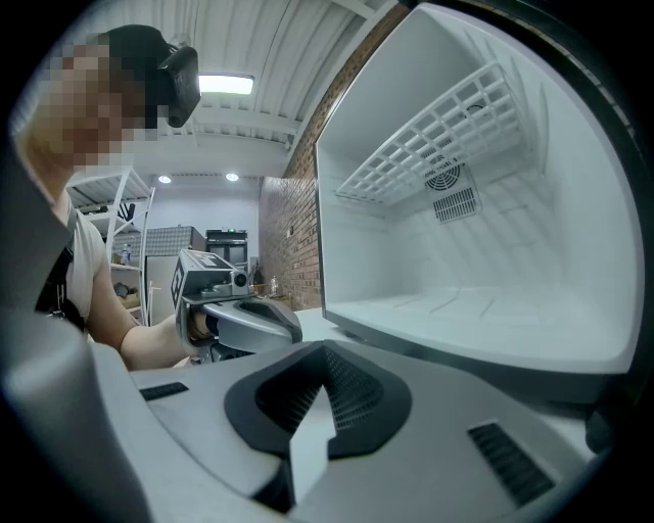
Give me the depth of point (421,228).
Measured from the camera, point (421,228) is 316 mm away.

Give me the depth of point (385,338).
Measured from the camera, point (385,338) is 174 mm away.

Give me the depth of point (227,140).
Measured from the camera, point (227,140) is 1920 mm away.

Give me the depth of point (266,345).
Measured from the camera, point (266,345) is 118 mm away.

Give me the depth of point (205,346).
Measured from the camera, point (205,346) is 135 mm away.

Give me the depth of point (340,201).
Measured from the camera, point (340,201) is 348 mm away.

